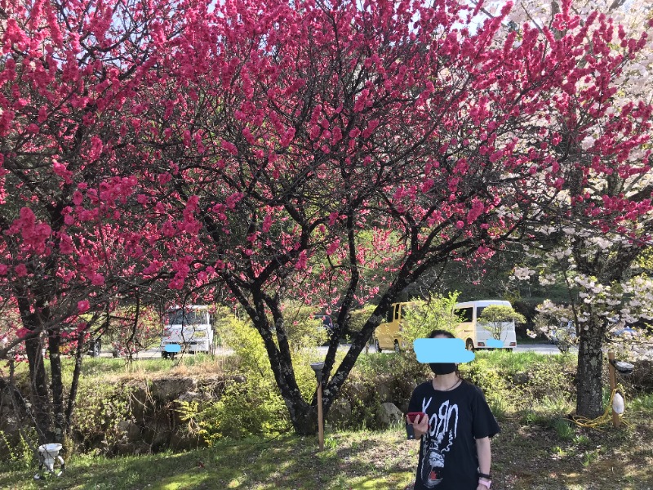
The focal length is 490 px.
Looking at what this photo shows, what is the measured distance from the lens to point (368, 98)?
409 cm

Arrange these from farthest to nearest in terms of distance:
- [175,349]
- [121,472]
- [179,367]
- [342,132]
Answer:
[179,367] → [175,349] → [121,472] → [342,132]

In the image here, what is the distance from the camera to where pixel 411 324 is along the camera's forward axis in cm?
850

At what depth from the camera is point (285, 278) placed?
533 cm

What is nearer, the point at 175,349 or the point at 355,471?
the point at 355,471

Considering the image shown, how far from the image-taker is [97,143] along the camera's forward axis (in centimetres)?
290

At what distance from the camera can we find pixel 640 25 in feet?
18.2

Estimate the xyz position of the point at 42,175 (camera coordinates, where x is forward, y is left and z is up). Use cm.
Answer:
(440, 254, 62)

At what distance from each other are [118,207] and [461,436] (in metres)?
3.02

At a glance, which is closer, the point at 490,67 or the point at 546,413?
the point at 490,67

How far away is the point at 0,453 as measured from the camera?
284 inches

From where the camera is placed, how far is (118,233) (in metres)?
4.65

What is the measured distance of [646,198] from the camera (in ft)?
18.4

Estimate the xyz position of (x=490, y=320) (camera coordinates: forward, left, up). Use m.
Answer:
(13.25, -4.41, -2.03)

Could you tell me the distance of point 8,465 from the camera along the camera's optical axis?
6.08 metres

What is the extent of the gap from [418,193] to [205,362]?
5717 mm

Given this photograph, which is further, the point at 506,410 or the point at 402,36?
the point at 506,410

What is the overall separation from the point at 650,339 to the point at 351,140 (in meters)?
4.54

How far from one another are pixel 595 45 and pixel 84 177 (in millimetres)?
4326

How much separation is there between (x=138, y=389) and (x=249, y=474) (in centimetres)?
397

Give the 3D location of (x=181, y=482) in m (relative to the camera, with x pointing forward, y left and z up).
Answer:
(4.49, 1.32, -2.17)

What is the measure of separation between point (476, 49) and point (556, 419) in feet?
14.1

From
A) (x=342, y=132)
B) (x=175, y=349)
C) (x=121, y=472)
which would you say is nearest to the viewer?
(x=342, y=132)
